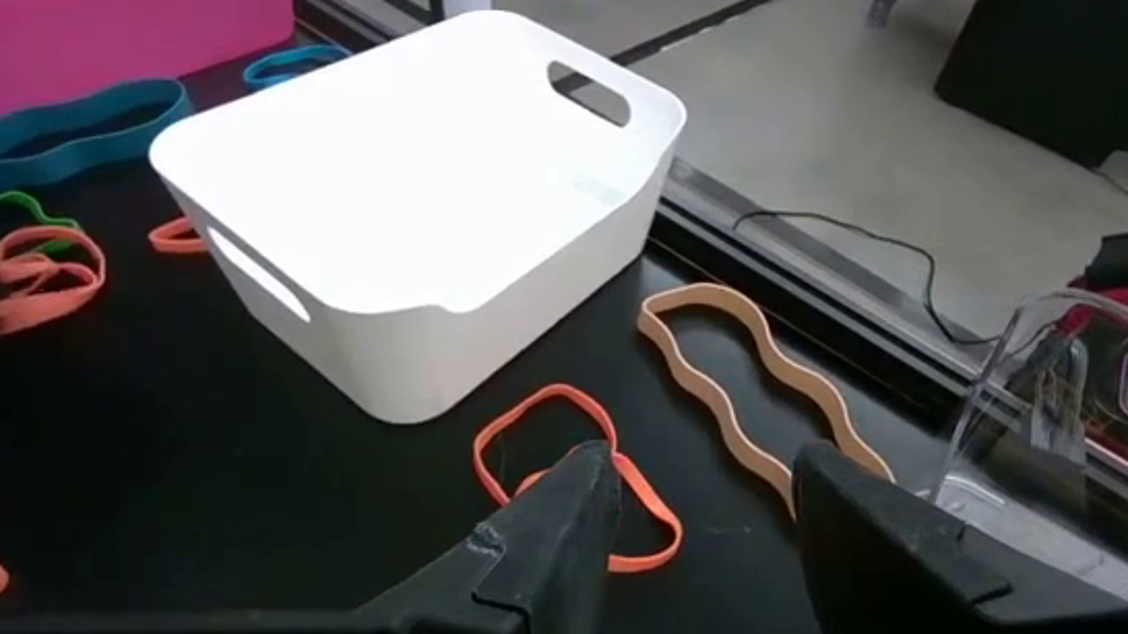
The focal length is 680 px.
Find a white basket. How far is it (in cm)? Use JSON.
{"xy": [418, 201], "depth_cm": 35.1}
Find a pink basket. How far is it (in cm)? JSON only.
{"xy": [79, 42], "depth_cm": 35.8}
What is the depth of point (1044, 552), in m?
0.280
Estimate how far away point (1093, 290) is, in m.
1.254
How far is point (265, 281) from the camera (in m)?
0.251
